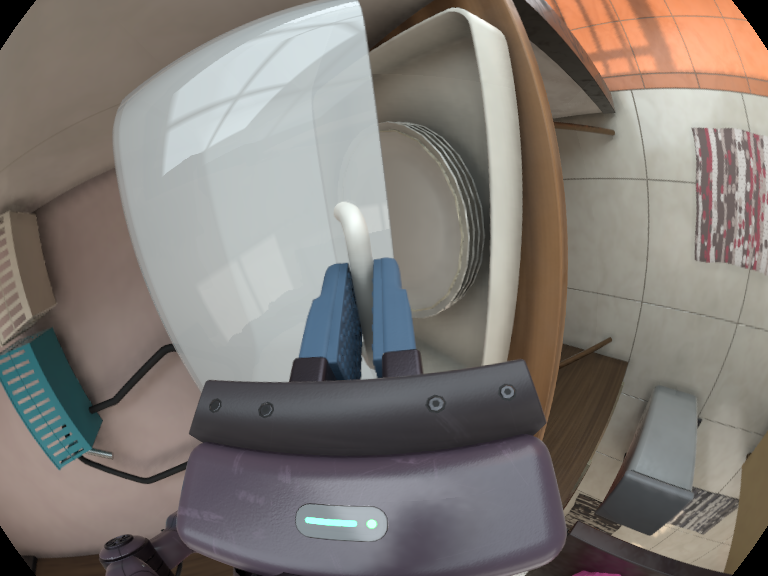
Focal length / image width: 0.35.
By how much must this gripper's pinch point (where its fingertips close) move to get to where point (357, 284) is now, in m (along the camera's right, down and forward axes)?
(-0.003, -0.003, -0.015)

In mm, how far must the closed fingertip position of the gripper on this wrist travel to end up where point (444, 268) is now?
133

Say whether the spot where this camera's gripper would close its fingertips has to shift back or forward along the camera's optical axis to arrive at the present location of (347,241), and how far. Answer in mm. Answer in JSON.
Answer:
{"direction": "back", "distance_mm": 22}

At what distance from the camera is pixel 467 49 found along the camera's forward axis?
0.523 feet

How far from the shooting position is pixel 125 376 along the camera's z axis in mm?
349

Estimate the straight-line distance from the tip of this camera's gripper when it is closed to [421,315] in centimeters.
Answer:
16.2

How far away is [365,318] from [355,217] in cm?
4.5

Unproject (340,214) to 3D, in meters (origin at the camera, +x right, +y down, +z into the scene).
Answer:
(-0.018, -0.031, 0.111)

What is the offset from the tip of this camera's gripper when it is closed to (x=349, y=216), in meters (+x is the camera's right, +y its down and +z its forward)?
(-0.006, -0.031, -0.024)

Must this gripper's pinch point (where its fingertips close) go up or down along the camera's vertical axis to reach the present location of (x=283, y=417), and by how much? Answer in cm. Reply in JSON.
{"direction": "down", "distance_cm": 3.1}

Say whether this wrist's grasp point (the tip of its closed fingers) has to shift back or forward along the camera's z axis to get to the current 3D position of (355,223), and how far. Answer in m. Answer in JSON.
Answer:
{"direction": "back", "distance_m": 0.025}

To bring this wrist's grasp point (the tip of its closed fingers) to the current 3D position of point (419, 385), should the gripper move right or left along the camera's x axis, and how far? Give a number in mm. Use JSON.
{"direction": "right", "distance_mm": 17}

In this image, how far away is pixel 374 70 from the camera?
233 millimetres

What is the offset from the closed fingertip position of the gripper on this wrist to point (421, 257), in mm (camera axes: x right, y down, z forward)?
(46, -32, 140)

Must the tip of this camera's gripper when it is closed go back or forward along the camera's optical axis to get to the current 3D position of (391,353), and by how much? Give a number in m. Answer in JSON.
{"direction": "back", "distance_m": 0.053}

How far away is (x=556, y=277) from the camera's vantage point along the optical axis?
0.189 metres

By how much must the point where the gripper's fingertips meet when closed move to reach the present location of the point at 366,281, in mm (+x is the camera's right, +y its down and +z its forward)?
(1, -5, -16)

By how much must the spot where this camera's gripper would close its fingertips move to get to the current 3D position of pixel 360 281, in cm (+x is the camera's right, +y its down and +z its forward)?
(-0.2, -0.5, -1.7)
